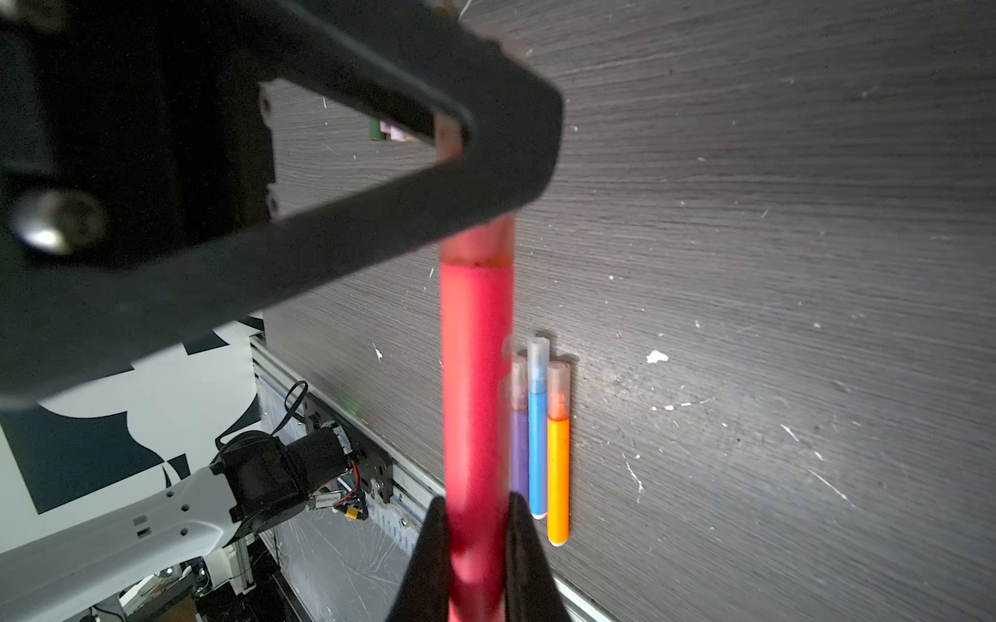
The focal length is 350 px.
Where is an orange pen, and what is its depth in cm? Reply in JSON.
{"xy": [558, 372], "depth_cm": 23.4}
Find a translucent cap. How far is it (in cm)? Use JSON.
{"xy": [537, 348], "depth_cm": 24.5}
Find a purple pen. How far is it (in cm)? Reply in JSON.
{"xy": [523, 435], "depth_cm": 26.3}
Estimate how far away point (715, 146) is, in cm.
16.5
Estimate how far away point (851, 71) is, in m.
0.134
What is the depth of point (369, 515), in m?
0.478
